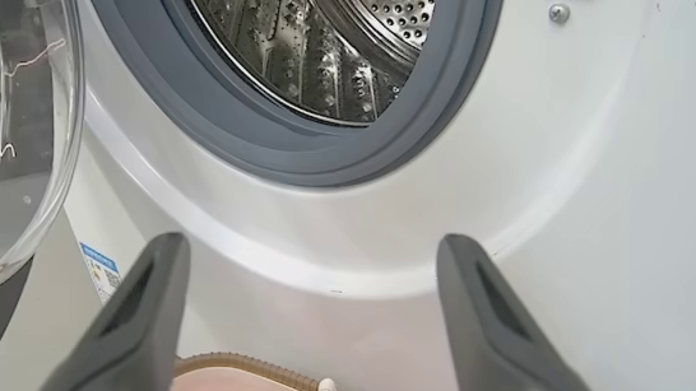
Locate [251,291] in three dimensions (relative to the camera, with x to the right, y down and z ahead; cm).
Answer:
(-8.0, 7.7, 51.1)

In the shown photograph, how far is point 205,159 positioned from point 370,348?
0.632 feet

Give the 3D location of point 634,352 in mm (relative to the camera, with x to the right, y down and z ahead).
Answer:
(143, 78, 335)

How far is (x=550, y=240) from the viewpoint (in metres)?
0.327

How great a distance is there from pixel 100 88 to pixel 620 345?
0.420m

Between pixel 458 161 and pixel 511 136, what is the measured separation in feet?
0.125

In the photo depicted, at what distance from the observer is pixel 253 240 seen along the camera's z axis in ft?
1.662

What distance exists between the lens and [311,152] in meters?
0.427

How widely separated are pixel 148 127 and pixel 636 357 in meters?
0.388

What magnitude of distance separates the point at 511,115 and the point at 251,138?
20.9cm

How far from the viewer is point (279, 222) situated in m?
0.480

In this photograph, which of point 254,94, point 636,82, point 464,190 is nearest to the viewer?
point 636,82

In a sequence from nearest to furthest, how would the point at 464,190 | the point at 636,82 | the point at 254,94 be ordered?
1. the point at 636,82
2. the point at 464,190
3. the point at 254,94

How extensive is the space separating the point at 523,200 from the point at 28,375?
600 mm

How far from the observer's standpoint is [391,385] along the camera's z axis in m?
0.465

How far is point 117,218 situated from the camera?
59.1cm

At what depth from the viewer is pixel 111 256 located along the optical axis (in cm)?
63.7

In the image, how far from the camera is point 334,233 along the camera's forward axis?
0.451 metres

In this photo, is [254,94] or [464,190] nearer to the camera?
[464,190]

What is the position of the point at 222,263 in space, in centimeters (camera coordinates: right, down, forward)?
(-10.5, 5.6, 51.6)

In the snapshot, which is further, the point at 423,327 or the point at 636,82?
the point at 423,327

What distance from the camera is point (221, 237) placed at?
0.515 m
